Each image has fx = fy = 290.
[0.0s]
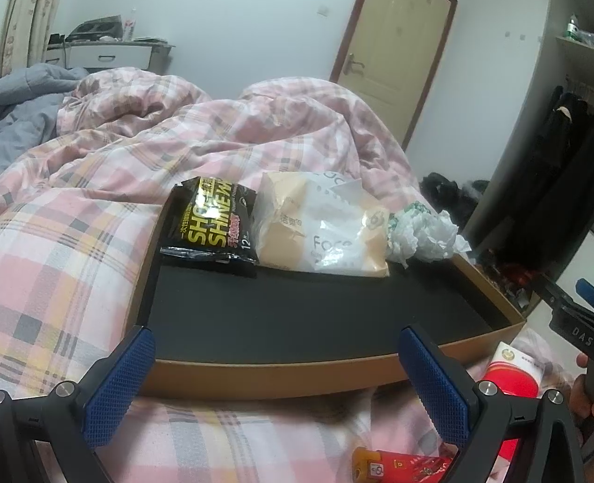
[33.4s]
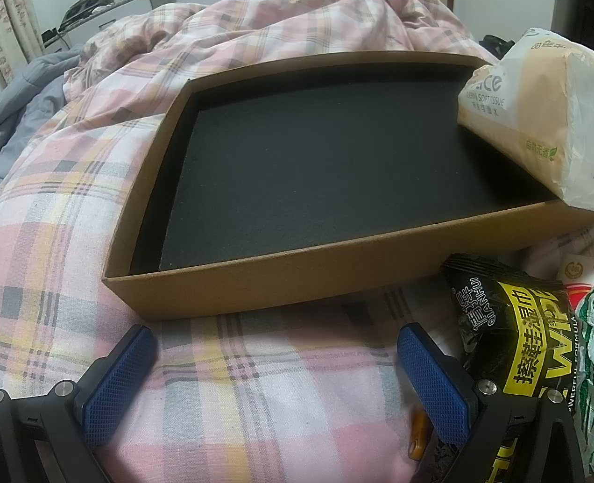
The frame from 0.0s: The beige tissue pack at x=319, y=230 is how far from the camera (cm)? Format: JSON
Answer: {"answer_cm": 25.3}
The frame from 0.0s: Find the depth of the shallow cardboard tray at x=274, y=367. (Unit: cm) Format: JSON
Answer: {"answer_cm": 11.7}
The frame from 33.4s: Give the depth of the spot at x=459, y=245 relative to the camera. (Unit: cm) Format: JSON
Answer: {"answer_cm": 9.1}
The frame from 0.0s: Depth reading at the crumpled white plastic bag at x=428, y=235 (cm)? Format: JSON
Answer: {"answer_cm": 27.7}
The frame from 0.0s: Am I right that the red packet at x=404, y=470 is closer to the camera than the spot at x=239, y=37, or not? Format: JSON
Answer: {"answer": true}
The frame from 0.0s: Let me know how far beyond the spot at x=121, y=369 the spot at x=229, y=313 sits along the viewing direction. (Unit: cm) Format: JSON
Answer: {"answer_cm": 11.9}
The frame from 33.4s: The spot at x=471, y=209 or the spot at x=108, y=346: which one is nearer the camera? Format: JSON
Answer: {"answer": "spot at x=108, y=346"}
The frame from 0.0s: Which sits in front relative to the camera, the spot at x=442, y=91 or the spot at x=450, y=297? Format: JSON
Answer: {"answer": "spot at x=450, y=297"}
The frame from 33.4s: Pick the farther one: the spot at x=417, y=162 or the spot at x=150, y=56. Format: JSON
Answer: {"answer": "spot at x=150, y=56"}
